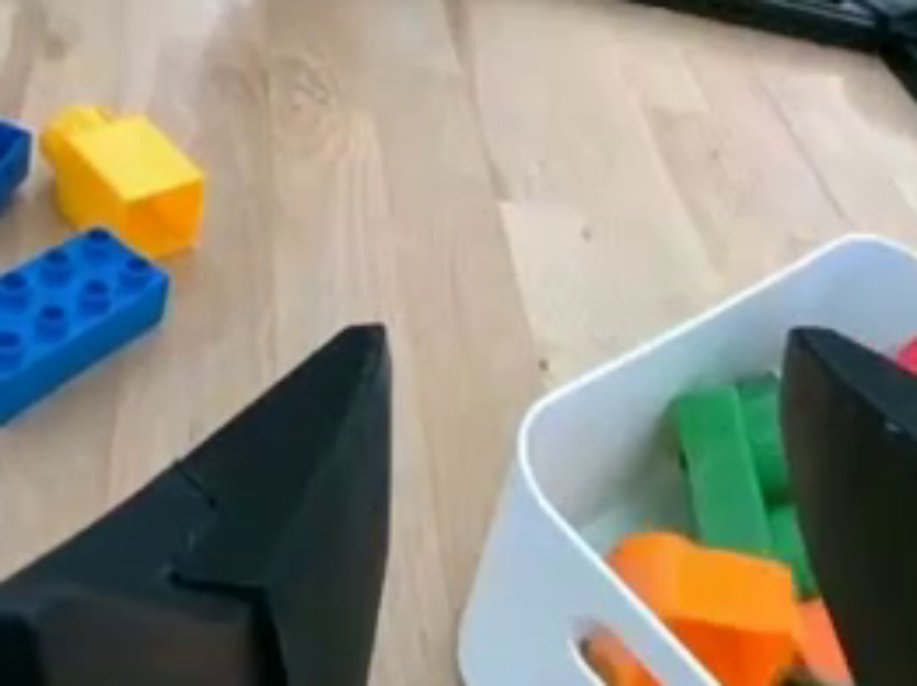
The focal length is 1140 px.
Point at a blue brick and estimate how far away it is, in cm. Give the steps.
Position in the image: (19, 334)
Opposite edges: (13, 270), (78, 369)
Apparent size = √((78 − 13)² + (369 − 270)²) = 118 px
Actual size ≈ 3.4 cm
Depth = focal length × actual size / apparent size = 1140 × 3.4 / 118 = 32.8 cm
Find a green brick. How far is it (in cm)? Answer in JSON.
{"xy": [705, 414], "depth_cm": 32.4}
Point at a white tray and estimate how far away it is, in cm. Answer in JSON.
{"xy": [596, 491], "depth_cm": 33.3}
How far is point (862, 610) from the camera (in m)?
0.09
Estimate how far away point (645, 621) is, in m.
0.23
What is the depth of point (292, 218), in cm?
42.1
